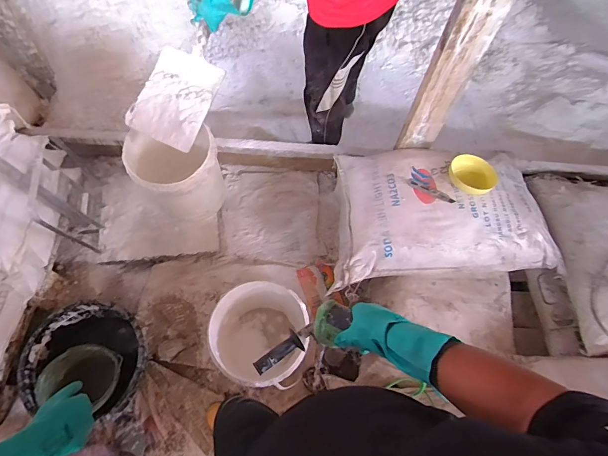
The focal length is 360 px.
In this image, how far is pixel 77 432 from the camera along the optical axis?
697 millimetres

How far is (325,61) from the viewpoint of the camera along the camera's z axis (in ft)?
3.742

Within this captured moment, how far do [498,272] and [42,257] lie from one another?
1.699 meters

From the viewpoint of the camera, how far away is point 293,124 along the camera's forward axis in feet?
6.135

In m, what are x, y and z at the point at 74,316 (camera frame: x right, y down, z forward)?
(-0.880, 0.336, 1.374)

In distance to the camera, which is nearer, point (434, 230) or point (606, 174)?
point (434, 230)

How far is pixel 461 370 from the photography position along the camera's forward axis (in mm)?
509

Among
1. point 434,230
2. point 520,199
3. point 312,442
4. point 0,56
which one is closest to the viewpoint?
point 312,442

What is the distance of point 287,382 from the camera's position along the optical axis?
4.626 feet

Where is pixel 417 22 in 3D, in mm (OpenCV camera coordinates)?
(630, -1147, 2019)

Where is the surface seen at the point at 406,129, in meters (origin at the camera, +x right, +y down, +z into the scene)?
(0.353, -0.341, 1.255)

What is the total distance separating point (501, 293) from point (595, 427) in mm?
1017

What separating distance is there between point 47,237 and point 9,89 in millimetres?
624

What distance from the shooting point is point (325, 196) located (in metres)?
1.650

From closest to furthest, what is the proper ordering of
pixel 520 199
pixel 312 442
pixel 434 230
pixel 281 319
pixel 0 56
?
pixel 312 442
pixel 434 230
pixel 520 199
pixel 281 319
pixel 0 56

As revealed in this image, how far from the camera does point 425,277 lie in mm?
1188

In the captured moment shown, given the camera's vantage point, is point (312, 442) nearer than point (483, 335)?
Yes

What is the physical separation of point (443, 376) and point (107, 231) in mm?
1450

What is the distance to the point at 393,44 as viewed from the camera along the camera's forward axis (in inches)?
78.88

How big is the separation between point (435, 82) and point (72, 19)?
1.567m

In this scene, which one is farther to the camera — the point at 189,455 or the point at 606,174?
the point at 606,174

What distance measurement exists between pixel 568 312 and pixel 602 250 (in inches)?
9.84

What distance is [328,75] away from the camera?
1193mm
